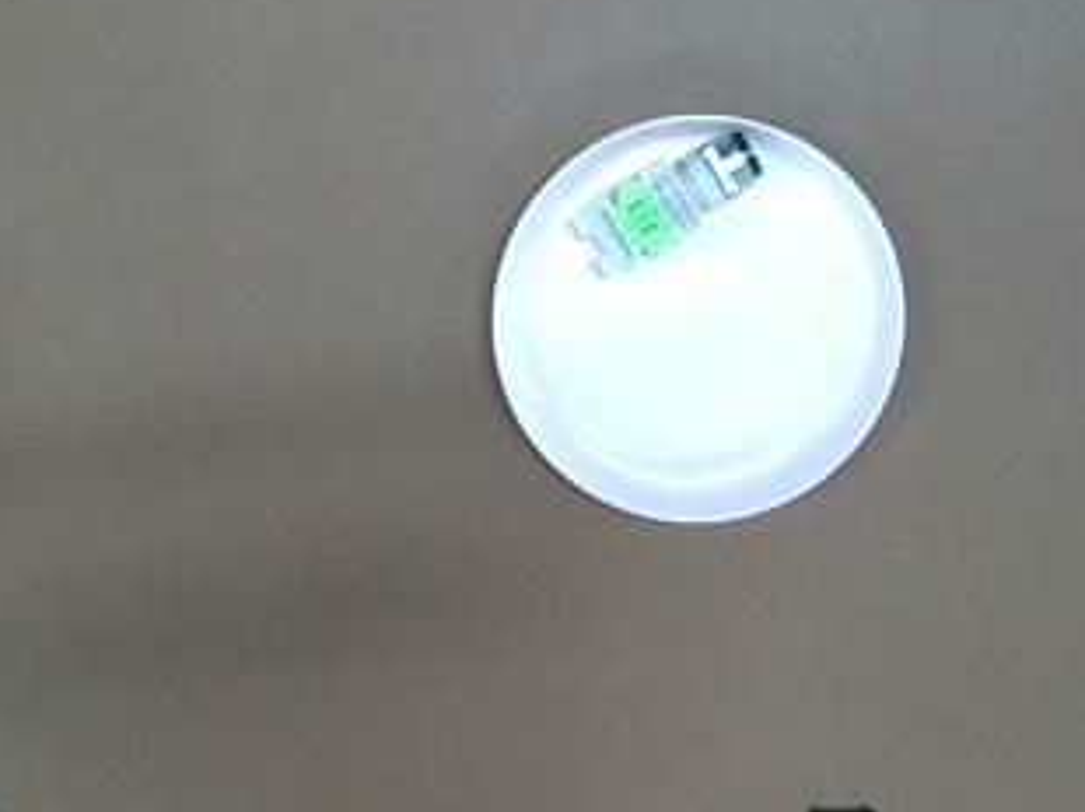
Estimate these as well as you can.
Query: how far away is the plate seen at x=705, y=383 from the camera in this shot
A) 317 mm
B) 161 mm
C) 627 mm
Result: C
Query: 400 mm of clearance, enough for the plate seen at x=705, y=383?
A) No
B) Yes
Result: B
